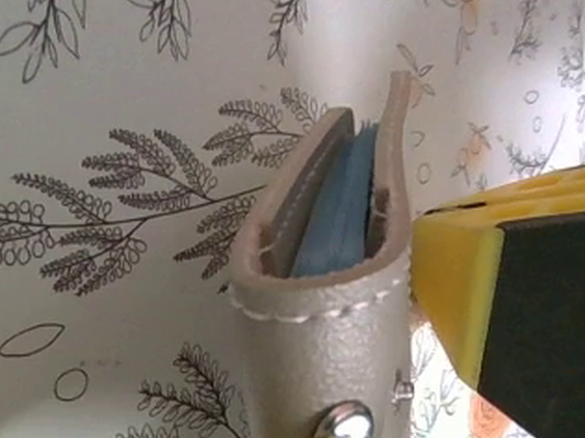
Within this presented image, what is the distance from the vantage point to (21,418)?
11.3 centimetres

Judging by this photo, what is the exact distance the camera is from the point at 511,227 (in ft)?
0.432

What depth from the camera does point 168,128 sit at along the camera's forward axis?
0.132 m

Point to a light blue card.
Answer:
(346,197)

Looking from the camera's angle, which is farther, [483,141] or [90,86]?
[483,141]

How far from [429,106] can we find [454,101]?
1.4 cm

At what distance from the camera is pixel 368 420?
0.221 ft

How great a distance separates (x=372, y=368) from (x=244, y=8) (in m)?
0.097

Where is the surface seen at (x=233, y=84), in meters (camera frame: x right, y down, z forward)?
(-0.012, -0.026, 0.144)

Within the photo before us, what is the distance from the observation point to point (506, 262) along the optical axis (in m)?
0.133

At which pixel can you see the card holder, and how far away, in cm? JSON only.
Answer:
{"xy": [324, 299], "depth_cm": 6.1}

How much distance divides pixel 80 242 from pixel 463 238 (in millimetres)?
71

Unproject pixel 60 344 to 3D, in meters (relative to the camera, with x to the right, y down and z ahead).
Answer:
(-0.038, 0.021, 0.118)

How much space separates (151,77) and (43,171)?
0.027 meters

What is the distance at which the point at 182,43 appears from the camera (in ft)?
0.438

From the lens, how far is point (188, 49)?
0.135 meters

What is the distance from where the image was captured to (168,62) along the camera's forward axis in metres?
0.131

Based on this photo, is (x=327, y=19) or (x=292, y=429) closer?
(x=292, y=429)

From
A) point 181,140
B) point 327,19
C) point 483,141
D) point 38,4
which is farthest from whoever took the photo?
point 483,141
